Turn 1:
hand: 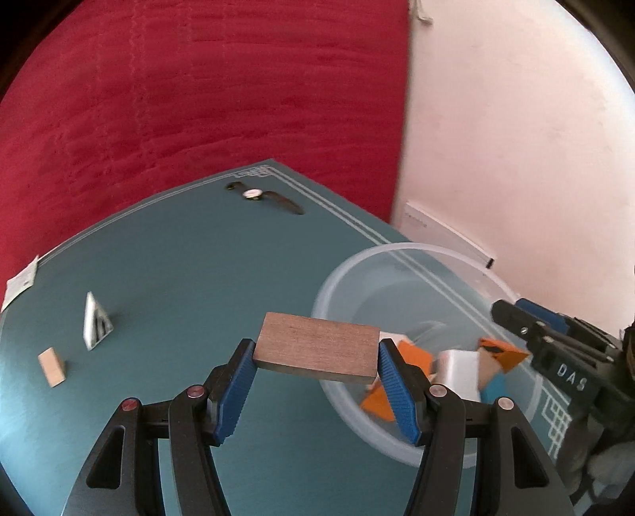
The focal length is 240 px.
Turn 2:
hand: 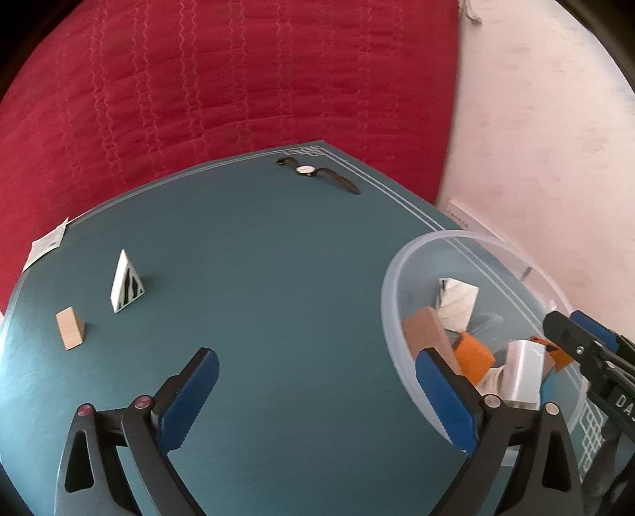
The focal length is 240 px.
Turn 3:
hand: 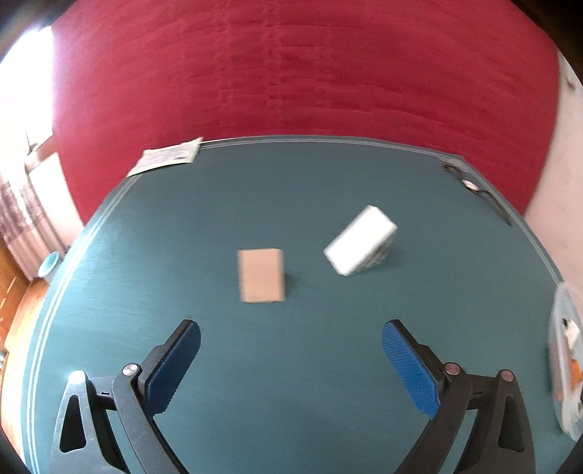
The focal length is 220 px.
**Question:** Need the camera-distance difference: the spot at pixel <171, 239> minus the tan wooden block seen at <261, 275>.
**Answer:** 4.9 centimetres

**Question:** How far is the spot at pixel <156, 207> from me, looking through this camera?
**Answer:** 25.5 centimetres

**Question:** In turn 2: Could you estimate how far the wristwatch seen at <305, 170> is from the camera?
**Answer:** 37.7 centimetres

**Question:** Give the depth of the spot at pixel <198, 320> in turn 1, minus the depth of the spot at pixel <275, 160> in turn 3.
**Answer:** -11.3 centimetres

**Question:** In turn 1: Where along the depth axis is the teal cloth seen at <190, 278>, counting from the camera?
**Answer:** 25.5 centimetres

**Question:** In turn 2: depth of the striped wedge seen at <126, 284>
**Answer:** 18.1 centimetres

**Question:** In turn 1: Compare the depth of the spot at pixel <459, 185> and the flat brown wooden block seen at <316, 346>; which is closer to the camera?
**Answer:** The flat brown wooden block seen at <316, 346>

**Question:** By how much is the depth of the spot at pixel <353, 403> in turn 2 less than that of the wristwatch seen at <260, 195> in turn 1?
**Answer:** 24.1 centimetres

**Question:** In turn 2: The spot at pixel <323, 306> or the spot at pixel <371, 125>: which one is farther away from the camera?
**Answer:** The spot at pixel <371, 125>

